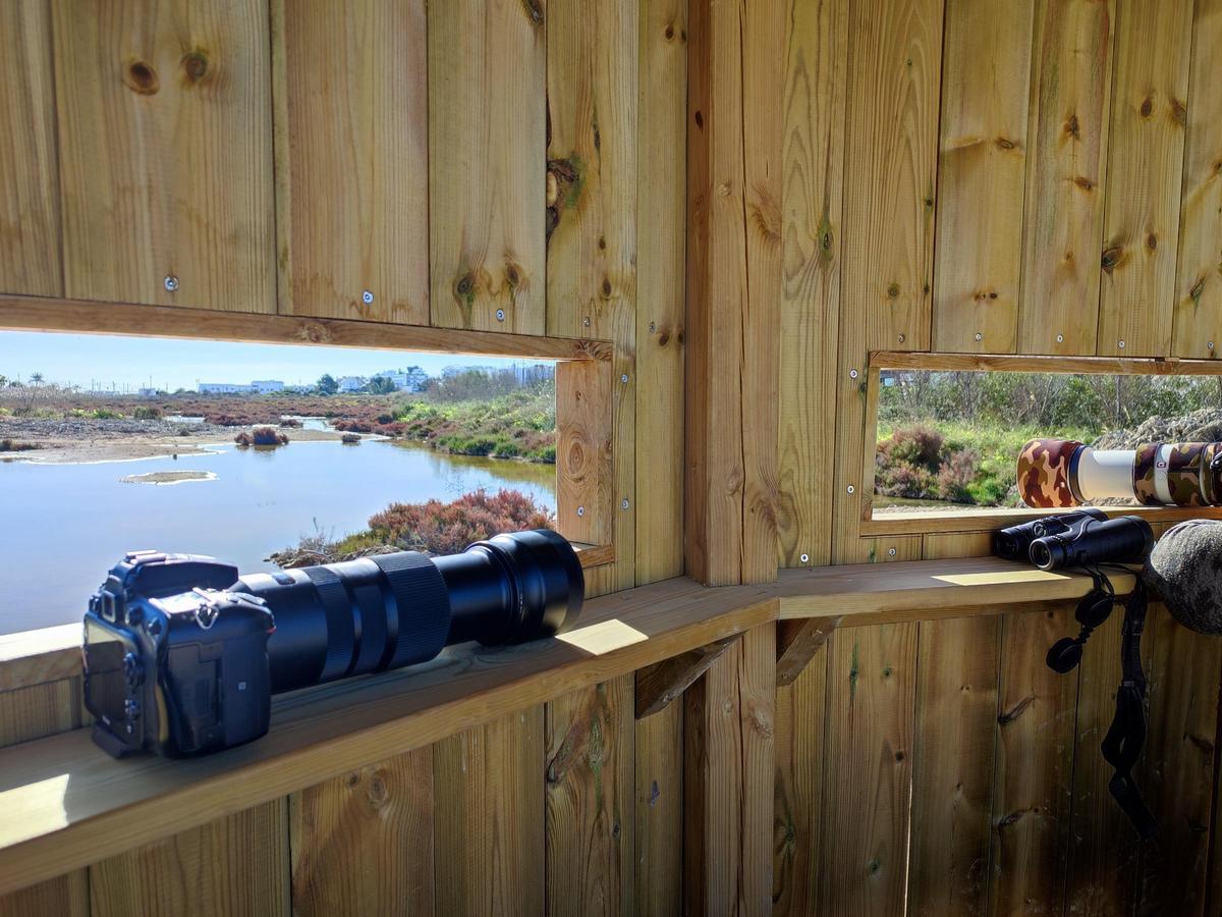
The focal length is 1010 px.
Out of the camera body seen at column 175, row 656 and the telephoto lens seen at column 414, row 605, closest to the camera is the camera body.
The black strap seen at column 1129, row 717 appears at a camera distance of 126 cm.
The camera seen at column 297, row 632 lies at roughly 67 cm from the camera.
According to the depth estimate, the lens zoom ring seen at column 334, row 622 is 69 cm from the camera.
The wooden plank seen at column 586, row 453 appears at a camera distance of 102 cm.
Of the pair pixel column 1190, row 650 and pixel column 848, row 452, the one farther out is pixel column 1190, row 650.
